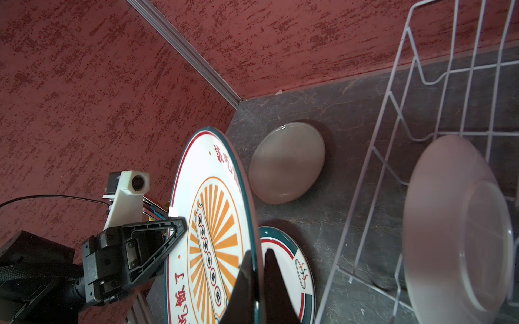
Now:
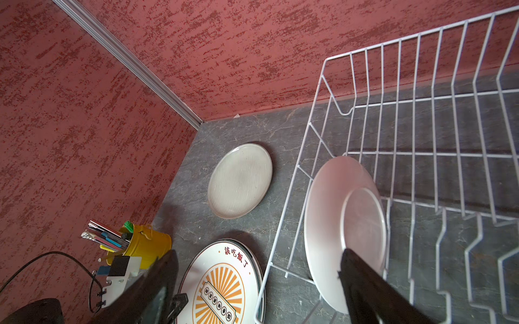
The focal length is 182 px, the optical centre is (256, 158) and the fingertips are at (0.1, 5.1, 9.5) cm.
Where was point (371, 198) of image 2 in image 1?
[494, 197]
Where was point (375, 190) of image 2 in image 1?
[498, 186]
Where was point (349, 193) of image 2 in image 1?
[474, 188]
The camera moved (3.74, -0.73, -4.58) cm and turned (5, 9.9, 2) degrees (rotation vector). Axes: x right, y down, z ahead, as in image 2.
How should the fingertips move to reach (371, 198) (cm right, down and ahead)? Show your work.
In image 1: (494, 197)
Lens distortion: small
Without the rotation = (494, 197) rotated by (-5, -9.9, -2) degrees = (428, 199)
Parallax in x = 428 − 371 = 57 px
Pixels from centre = 428 − 256 = 172 px
Depth = (focal length × move right − pixels from centre × move ahead) ÷ parallax = (182 × 3.74 − 172 × (-4.58)) ÷ 57 = (680.68 − (-787.76)) ÷ 57 = 1468.44 ÷ 57 = 25.8 cm
Right of the camera ≈ 16.2 cm
Down from the camera ≈ 5.3 cm
From the fingertips = (right, down, depth) − fingertips = (16.2, 5.3, 25.8) − (0.1, 5.1, 9.5) = (16.1, 0.2, 16.3) cm
Between the fingers? no
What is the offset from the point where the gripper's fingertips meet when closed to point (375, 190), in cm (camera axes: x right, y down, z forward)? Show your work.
In image 1: (498, 186)
Lens distortion: small
Without the rotation = (498, 186) rotated by (-5, -9.9, -2) degrees = (430, 189)
Parallax in x = 430 − 375 = 55 px
Pixels from centre = 430 − 256 = 174 px
Depth = (focal length × move right − pixels from centre × move ahead) ÷ parallax = (182 × 3.74 − 174 × (-4.58)) ÷ 55 = (680.68 − (-796.92)) ÷ 55 = 1477.6 ÷ 55 = 26.9 cm
Right of the camera ≈ 17.6 cm
Down from the camera ≈ 4.4 cm
From the fingertips = (right, down, depth) − fingertips = (17.6, 4.4, 26.9) − (0.1, 5.1, 9.5) = (17.5, -0.7, 17.4) cm
Between the fingers? no
